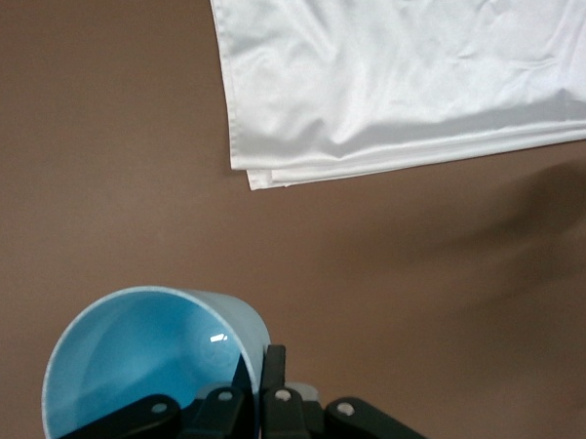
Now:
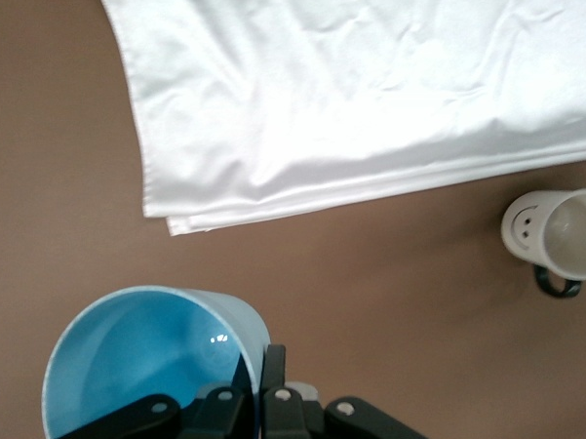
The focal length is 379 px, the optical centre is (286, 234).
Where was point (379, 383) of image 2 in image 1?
[441, 339]
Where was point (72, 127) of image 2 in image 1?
[159, 80]
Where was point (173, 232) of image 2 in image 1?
[252, 186]
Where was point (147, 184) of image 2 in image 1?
[232, 138]
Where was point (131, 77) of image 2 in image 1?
[220, 34]
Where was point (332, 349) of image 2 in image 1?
[398, 305]
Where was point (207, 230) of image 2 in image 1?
[286, 186]
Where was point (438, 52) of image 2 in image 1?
[513, 23]
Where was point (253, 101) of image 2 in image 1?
[337, 63]
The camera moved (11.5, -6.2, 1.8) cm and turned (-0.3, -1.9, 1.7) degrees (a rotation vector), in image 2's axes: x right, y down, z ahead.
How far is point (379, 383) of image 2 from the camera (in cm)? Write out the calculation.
Same point in image 1: (441, 339)
Lens distortion: small
With the camera's turn undone = (441, 339) rotated by (0.3, 1.9, -1.7) degrees = (459, 333)
Shift in x = 459 - 379 = 80 px
Pixels from centre = 459 - 286 = 173 px
Depth = (focal length * move right - pixels from centre * move ahead) / shift = (379 * 11.5 - 173 * 1.8) / 80 = (4358.5 - 311.4) / 80 = 4047.1 / 80 = 50.6 cm
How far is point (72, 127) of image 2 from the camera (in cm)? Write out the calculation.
Same point in image 1: (159, 80)
Lens distortion: small
With the camera's turn undone = (159, 80) rotated by (0.3, 1.9, -1.7) degrees = (168, 83)
Shift in x = 168 - 72 = 96 px
Pixels from centre = 168 - 286 = -118 px
Depth = (focal length * move right - pixels from centre * move ahead) / shift = (379 * 11.5 - (-118) * 1.8) / 96 = (4358.5 - (-212.4)) / 96 = 4570.9 / 96 = 47.6 cm
